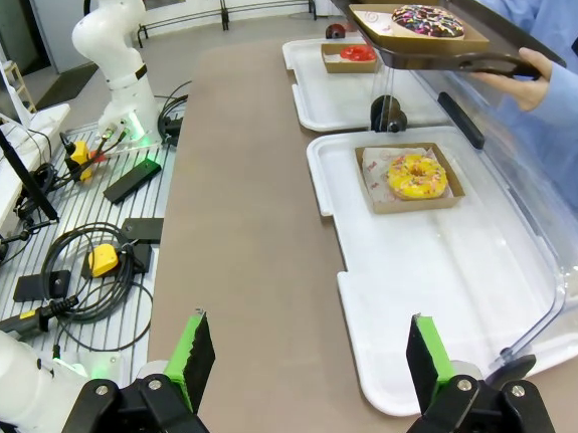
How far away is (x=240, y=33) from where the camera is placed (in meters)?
3.544

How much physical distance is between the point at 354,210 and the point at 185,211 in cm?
26.0

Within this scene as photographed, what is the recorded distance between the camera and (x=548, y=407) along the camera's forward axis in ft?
0.981

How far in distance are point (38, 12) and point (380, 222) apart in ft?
15.153

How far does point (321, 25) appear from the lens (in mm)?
3542

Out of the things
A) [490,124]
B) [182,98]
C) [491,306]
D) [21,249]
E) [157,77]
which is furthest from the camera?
[157,77]

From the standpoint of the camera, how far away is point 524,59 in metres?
0.348

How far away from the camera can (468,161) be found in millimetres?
580

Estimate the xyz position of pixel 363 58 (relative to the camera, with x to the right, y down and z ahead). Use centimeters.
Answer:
(18.1, -38.7, 82.5)

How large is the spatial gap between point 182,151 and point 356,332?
47.3 centimetres

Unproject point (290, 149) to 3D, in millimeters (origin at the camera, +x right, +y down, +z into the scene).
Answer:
(2, -120, 643)

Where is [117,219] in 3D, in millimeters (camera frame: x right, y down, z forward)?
(-392, 6, 770)

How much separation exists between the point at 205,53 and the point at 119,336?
836 millimetres

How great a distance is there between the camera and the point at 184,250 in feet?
1.659

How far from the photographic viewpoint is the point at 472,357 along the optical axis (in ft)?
1.174

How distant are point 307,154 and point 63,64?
4433mm

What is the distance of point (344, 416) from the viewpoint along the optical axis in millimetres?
336

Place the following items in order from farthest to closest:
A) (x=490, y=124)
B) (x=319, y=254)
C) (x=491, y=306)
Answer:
(x=319, y=254)
(x=491, y=306)
(x=490, y=124)

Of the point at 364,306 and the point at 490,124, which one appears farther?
the point at 364,306

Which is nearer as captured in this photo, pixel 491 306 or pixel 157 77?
pixel 491 306

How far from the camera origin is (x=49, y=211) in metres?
0.641

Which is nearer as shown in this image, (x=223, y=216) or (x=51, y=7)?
(x=223, y=216)

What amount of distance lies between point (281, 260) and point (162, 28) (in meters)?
4.407
